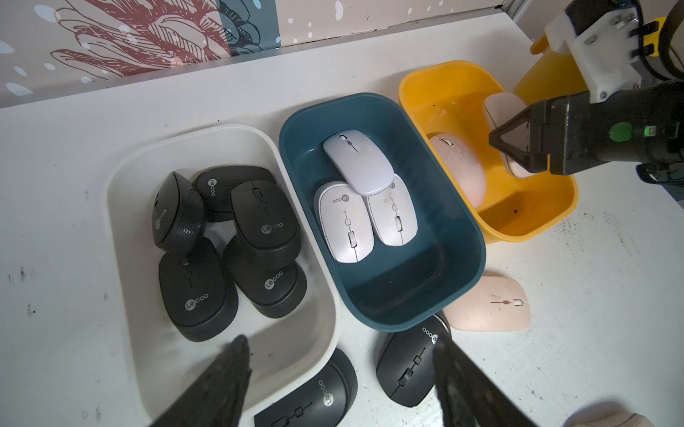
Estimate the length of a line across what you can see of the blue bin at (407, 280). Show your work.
True size ~ 24.8 cm
Edges: (335, 99), (433, 313)
Size in the image = sqrt((433 - 335)**2 + (313 - 99)**2) = 235 px
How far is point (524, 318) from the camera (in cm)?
28.0
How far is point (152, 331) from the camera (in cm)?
20.5
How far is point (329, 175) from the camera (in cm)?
32.6
